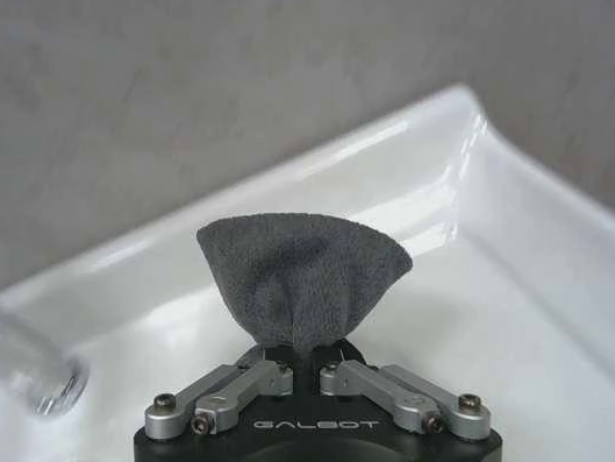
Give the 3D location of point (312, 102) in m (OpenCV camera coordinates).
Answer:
(0.003, -0.092, 0.332)

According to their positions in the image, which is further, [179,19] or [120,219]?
[120,219]

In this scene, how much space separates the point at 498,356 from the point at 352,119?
0.195 metres

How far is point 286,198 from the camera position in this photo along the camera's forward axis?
0.353 m

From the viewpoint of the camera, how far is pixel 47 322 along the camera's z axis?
345 mm

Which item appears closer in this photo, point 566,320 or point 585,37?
point 566,320

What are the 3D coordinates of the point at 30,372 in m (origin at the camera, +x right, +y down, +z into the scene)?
(-0.203, 0.104, 0.314)

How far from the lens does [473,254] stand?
338 millimetres

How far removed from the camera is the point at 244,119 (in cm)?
32.4

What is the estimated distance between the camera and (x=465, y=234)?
1.143ft

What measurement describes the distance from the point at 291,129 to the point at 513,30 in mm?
174

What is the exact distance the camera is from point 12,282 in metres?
0.346

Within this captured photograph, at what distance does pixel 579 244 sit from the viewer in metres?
0.273

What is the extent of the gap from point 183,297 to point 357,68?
0.727 ft

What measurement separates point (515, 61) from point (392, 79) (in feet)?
0.320

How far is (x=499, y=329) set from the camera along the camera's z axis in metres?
0.300

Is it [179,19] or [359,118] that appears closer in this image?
[179,19]

